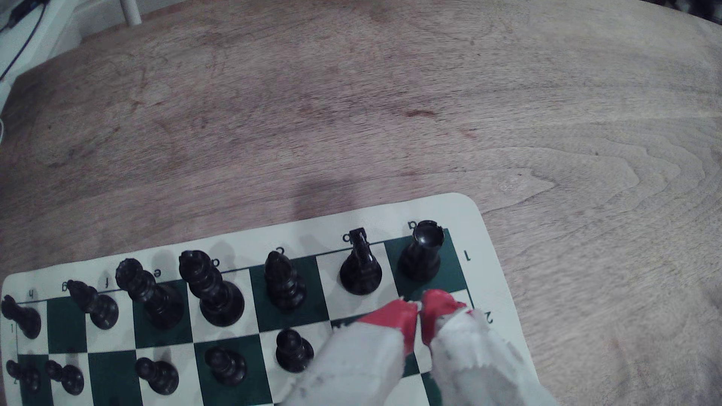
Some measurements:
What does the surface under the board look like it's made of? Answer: It looks like it's made of wood.
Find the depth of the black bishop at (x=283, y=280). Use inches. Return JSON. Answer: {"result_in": 8.4}
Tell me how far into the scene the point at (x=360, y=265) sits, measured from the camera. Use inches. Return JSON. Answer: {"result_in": 9.0}
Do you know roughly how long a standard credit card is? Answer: A standard credit card is about 8.6 centimetres long.
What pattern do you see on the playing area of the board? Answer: Green and white checkered squares
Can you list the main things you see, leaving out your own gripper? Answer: Chessboard, black chess pieces, tabletop
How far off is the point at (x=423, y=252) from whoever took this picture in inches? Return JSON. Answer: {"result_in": 9.0}
